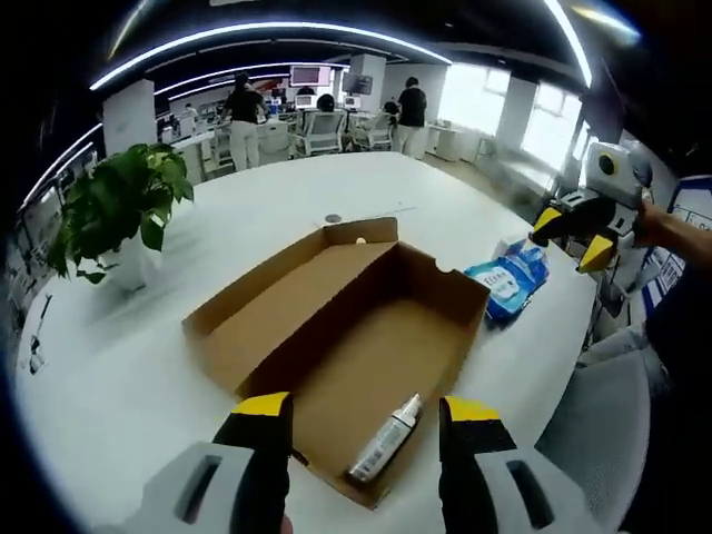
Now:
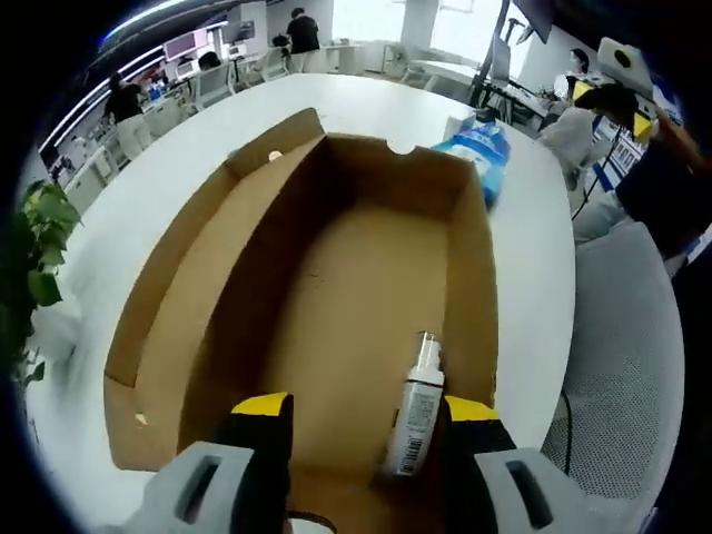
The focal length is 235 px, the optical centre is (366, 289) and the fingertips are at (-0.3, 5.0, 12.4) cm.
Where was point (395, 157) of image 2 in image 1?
[437, 273]
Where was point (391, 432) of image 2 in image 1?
[367, 444]
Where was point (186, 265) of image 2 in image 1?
[273, 289]
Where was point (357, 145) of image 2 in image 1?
[416, 256]
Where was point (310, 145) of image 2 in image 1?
[386, 247]
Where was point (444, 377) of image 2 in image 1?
[415, 423]
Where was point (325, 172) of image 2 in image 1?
[390, 268]
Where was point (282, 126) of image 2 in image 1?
[371, 223]
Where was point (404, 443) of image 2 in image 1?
[372, 451]
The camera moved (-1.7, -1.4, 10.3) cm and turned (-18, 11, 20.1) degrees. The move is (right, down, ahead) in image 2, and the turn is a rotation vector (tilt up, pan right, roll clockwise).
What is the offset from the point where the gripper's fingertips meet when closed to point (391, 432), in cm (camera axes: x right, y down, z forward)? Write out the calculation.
Same point in image 1: (367, 444)
Lens distortion: too large to triangulate
Depth ≈ 14.9 cm
Right of the camera ≈ 1.8 cm
Down from the camera ≈ 10.5 cm
From the fingertips = (right, down, depth) - fingertips = (1.8, 10.5, 14.9) - (-0.3, 5.0, 12.4) = (2.1, 5.5, 2.5) cm
Between the fingers? no
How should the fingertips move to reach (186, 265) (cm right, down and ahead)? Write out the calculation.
Same point in image 1: (273, 289)
Lens distortion: too large to triangulate
Depth ≈ 18.3 cm
Right of the camera ≈ -18.1 cm
Down from the camera ≈ -2.5 cm
From the fingertips = (right, down, depth) - fingertips = (-18.1, -2.5, 18.3) - (-0.3, 5.0, 12.4) = (-17.8, -7.5, 5.9) cm
Between the fingers? no
